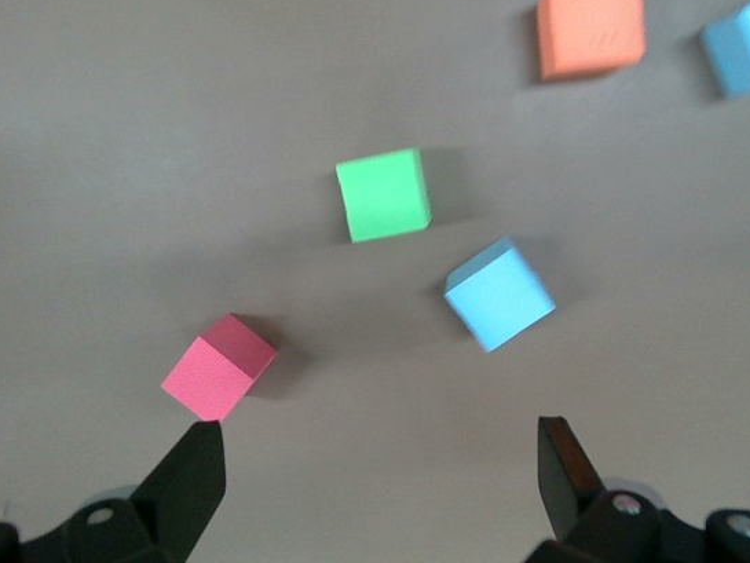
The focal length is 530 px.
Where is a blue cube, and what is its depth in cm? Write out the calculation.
Pixel: (497, 295)
Edges: (462, 318), (531, 270)
Span in the image = sqrt((531 - 462)^2 + (318 - 270)^2) = 84 px
Physical span ≈ 6.5 cm
Distance = focal length * physical span / span in the image = 530 * 6.5 / 84 = 41.0 cm
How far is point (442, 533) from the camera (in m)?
0.514
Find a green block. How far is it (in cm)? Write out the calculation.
Pixel: (383, 190)
Edges: (344, 204), (425, 187)
Span in the image = sqrt((425 - 344)^2 + (204 - 187)^2) = 83 px
Physical span ≈ 6.3 cm
Distance = focal length * physical span / span in the image = 530 * 6.3 / 83 = 40.2 cm
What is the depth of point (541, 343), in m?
0.474
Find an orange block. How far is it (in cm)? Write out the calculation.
Pixel: (592, 13)
Edges: (538, 28), (643, 17)
Span in the image = sqrt((643 - 538)^2 + (28 - 17)^2) = 106 px
Physical span ≈ 7.3 cm
Distance = focal length * physical span / span in the image = 530 * 7.3 / 106 = 36.5 cm
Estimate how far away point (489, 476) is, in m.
0.499
